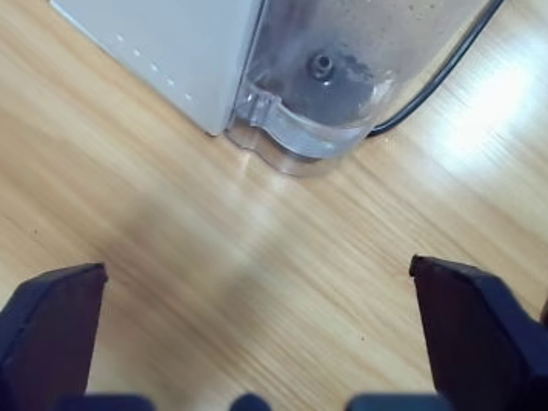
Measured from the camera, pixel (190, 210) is 25.9 centimeters away.
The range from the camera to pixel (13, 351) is 7.3 centimeters.
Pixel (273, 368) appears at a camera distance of 23.8 centimeters.
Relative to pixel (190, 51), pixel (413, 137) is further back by 8.5 centimeters.
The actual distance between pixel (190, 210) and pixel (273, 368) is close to 10.0 centimeters.
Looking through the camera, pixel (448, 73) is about 34.2 centimeters away.
